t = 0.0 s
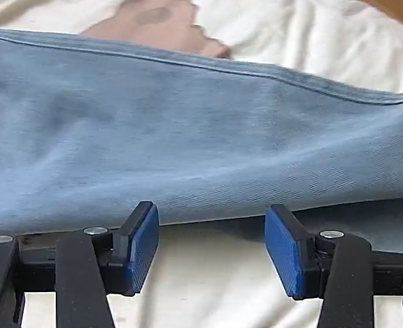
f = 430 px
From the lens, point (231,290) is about 28.3cm away.
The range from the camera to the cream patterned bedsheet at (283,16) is 37.4cm.
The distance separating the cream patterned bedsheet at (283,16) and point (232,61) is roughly 7.3cm.
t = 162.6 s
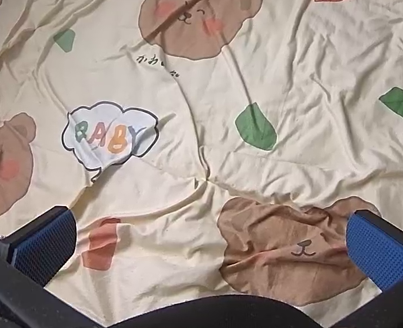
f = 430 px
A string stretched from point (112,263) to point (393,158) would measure 39.8cm.
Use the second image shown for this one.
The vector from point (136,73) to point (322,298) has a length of 44.5cm.
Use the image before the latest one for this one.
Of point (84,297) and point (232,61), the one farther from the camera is point (232,61).
